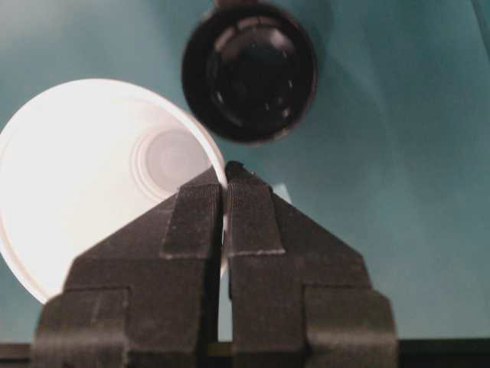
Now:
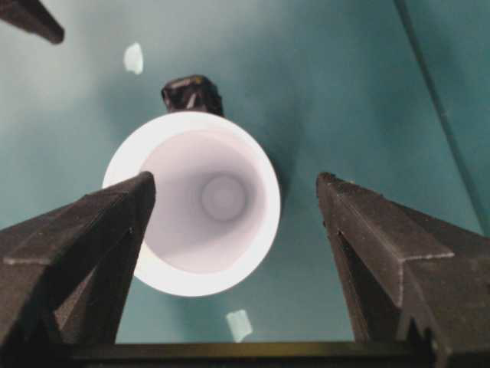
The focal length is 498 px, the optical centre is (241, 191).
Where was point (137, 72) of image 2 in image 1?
out of view
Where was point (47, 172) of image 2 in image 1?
[94, 63]
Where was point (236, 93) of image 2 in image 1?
out of view
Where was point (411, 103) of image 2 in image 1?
out of view
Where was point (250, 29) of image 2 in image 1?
out of view
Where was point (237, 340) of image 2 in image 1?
hidden
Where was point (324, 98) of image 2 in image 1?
out of view
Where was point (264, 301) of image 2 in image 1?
[299, 180]
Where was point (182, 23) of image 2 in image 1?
out of view
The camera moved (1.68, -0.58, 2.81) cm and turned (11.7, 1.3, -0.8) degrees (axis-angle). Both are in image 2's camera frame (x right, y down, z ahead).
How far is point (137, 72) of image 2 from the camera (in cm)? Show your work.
Match in image 1: out of view, so can't triangulate
Depth by eye ≈ 30.9 cm
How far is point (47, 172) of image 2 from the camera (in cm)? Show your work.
Match in image 1: (94, 63)
Lens distortion: small
Corrected for the turn = (94, 63) rotated by (-11.7, -1.3, 0.8) degrees = (87, 165)
Shift in x = 87 - 47 = 40 px
Pixels from centre = 87 - 241 = -154 px
Depth = (focal length × move right - pixels from centre × move ahead) / shift = (498 × 1.68 - (-154) × 2.81) / 40 = (836.64 - (-432.74)) / 40 = 1269.38 / 40 = 31.7 cm
